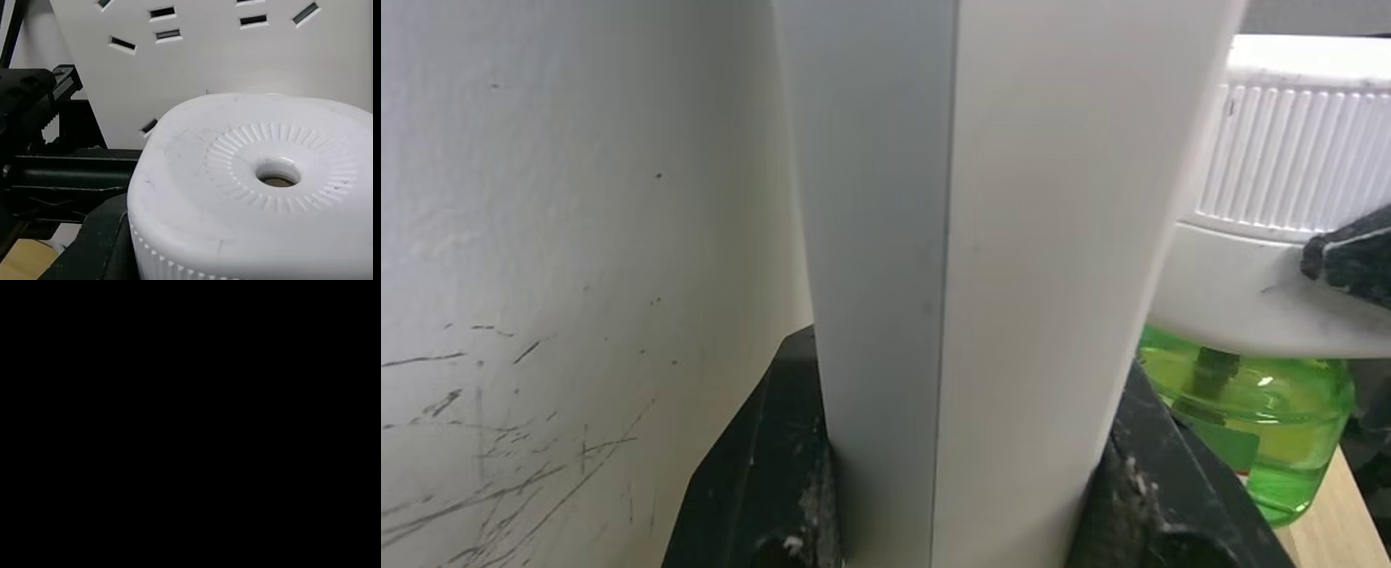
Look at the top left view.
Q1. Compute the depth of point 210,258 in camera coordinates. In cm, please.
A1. 6.2 cm

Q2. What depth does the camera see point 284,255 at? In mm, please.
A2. 61 mm

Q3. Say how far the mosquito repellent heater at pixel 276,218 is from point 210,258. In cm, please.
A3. 1.3 cm

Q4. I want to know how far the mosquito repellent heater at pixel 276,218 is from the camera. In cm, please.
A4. 6.7 cm

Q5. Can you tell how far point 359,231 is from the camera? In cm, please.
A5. 6.4 cm

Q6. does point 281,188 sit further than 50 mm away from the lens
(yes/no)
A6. yes

